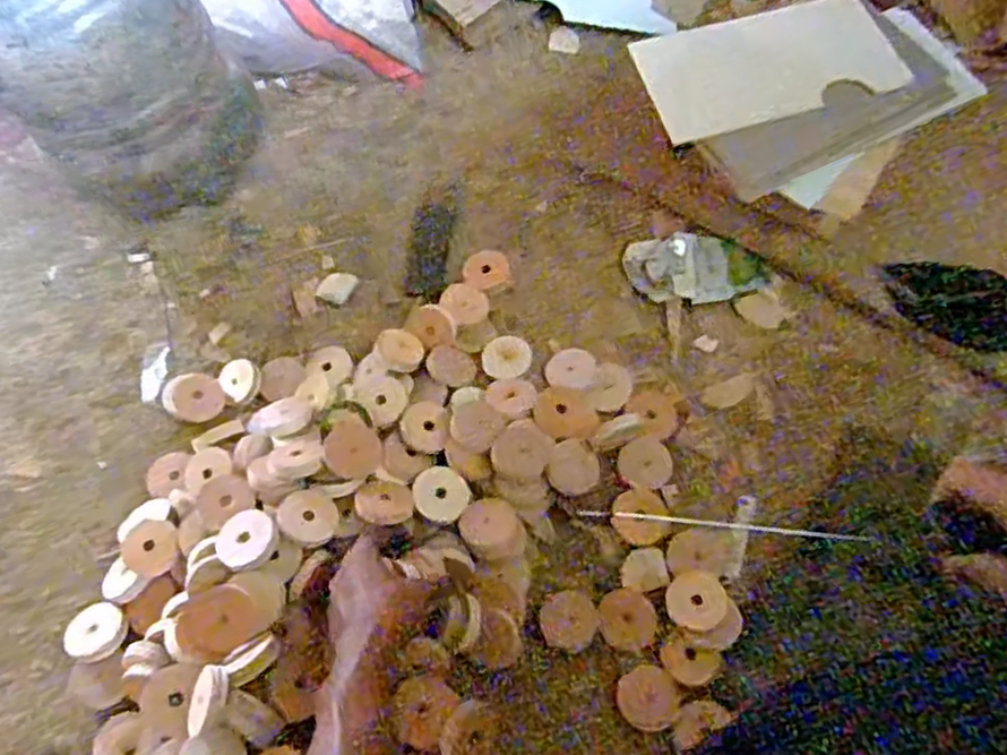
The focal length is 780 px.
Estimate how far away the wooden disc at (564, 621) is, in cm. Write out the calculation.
Opposite edges: (570, 589), (570, 654)
True size ≈ 5.8 cm
Size in the image = 654 − 589 = 65 px
Distance from the camera = focal length × true size ÷ size in the image = 780 × 5.8 ÷ 65 = 69.6 cm
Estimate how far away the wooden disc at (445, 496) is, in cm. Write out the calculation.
Opposite edges: (412, 494), (472, 494)
True size ≈ 5.6 cm
Size in the image = 472 − 412 = 60 px
Distance from the camera = focal length × true size ÷ size in the image = 780 × 5.6 ÷ 60 = 72.8 cm
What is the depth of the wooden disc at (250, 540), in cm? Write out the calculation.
Opposite edges: (213, 539), (278, 539)
True size ≈ 5.5 cm
Size in the image = 278 − 213 = 65 px
Distance from the camera = focal length × true size ÷ size in the image = 780 × 5.5 ÷ 65 = 66.0 cm
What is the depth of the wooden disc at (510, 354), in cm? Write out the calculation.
Opposite edges: (480, 357), (533, 357)
True size ≈ 5.5 cm
Size in the image = 533 − 480 = 53 px
Distance from the camera = focal length × true size ÷ size in the image = 780 × 5.5 ÷ 53 = 80.9 cm
